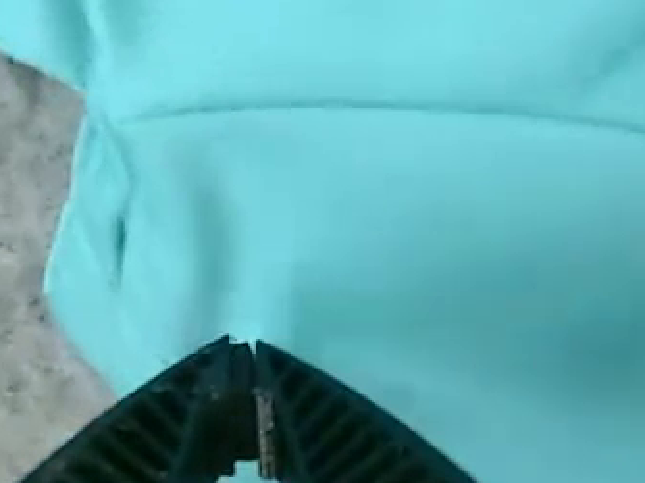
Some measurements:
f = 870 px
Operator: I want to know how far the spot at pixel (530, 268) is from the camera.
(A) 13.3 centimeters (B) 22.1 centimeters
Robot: (A)
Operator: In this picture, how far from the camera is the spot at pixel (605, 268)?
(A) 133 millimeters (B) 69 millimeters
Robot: (A)
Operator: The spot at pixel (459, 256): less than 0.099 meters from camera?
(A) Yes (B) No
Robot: (B)
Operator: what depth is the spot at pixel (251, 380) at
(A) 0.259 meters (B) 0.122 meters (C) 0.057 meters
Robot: (B)
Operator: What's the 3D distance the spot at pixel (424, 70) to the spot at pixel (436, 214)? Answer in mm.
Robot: 21 millimeters.
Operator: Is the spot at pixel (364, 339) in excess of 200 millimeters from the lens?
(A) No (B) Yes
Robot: (A)
